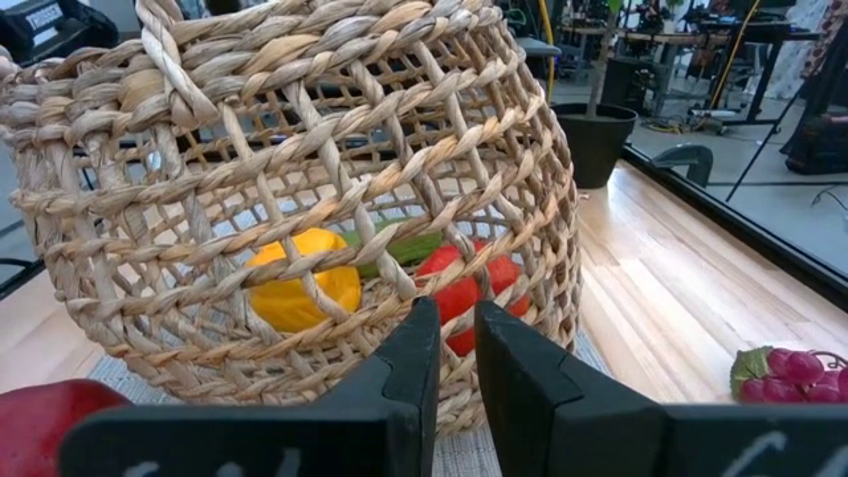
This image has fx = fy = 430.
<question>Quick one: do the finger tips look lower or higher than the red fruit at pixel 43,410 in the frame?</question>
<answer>higher</answer>
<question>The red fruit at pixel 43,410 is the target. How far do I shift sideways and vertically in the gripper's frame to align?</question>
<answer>left: 166 millimeters / down: 72 millimeters</answer>
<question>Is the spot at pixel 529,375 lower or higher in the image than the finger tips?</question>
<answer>lower</answer>
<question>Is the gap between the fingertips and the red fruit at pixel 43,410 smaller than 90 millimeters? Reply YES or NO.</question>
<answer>NO</answer>
